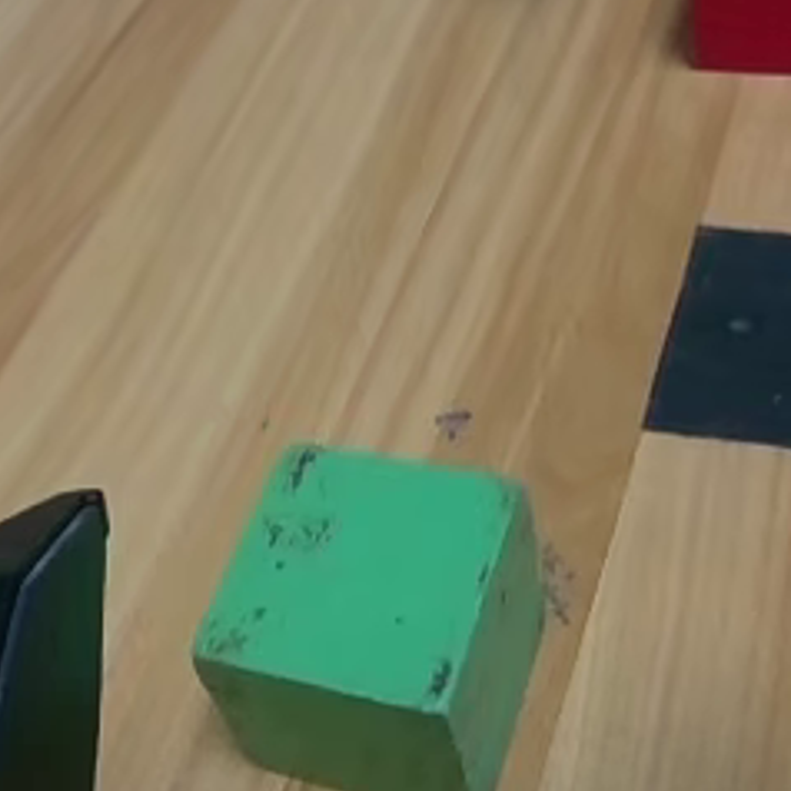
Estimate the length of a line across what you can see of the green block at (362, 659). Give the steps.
True size ≈ 5.5 cm
Edges: (326, 787), (419, 461)
Size in the image = √((419 - 326)² + (787 - 461)²) = 339 px
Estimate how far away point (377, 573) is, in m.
0.195
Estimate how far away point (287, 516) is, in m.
0.205
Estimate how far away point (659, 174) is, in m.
0.293
